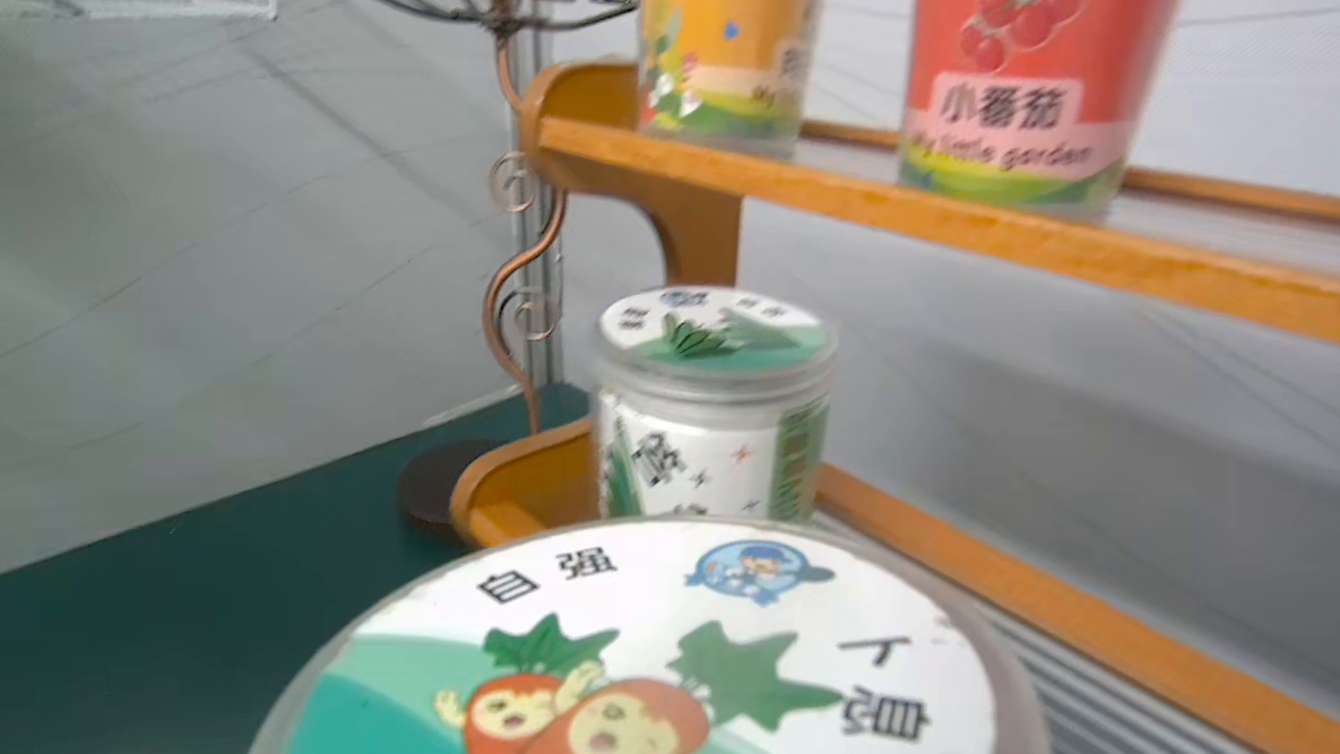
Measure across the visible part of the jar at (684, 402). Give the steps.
Actual size ≈ 7.4 cm
Opposite edges: (598, 400), (827, 406)
Size in pixels = √((827 - 598)² + (406 - 400)²) = 229 px
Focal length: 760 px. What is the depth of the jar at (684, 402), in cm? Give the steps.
Depth = focal length × actual size / size in pixels = 760 × 7.4 / 229 = 24.6 cm
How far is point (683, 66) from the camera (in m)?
0.231
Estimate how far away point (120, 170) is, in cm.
51.6
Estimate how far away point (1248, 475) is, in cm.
41.8
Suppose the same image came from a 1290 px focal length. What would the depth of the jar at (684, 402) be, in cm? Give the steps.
Depth = focal length × actual size / size in pixels = 1290 × 7.4 / 229 = 41.7 cm
